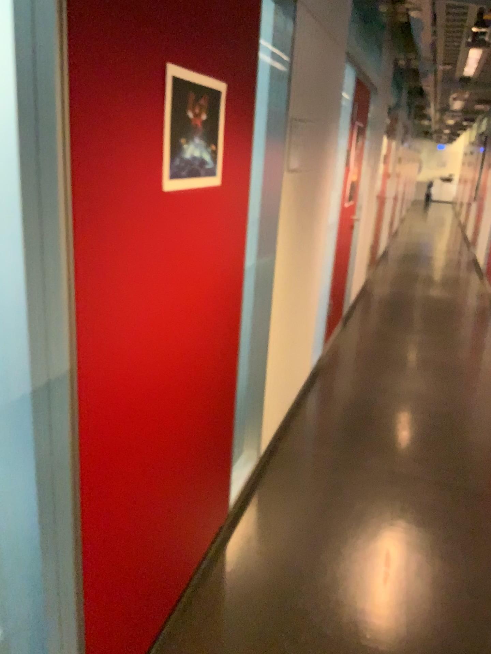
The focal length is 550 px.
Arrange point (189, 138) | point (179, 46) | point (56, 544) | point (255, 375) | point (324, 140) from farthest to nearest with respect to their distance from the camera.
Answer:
point (324, 140)
point (255, 375)
point (189, 138)
point (179, 46)
point (56, 544)

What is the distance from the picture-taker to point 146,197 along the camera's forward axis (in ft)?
4.13

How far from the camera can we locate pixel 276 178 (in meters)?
2.39

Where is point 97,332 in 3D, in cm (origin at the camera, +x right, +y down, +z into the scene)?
(-31, 3, 116)

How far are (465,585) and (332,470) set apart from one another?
34.2 inches

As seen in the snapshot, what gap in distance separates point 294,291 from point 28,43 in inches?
83.9

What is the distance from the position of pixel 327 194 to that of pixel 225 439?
6.24ft

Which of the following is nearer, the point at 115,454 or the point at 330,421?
the point at 115,454

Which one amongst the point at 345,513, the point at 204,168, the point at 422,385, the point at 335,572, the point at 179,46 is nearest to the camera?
the point at 179,46

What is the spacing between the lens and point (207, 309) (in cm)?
178

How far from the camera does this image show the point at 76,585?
4.15 feet

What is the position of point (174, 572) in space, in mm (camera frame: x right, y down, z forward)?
(-237, 847, 1858)

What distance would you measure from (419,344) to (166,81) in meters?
4.18

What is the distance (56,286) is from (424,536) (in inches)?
80.6

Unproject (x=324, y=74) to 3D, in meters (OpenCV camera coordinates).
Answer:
(0.45, -1.38, 3.10)

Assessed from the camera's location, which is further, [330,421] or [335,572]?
[330,421]

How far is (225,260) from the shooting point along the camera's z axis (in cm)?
186

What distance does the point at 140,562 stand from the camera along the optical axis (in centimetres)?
158

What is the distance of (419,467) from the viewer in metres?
2.95

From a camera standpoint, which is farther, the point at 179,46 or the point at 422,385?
the point at 422,385

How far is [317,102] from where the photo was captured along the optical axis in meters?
3.08

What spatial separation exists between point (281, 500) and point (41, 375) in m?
1.80

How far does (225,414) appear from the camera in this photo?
6.95 ft
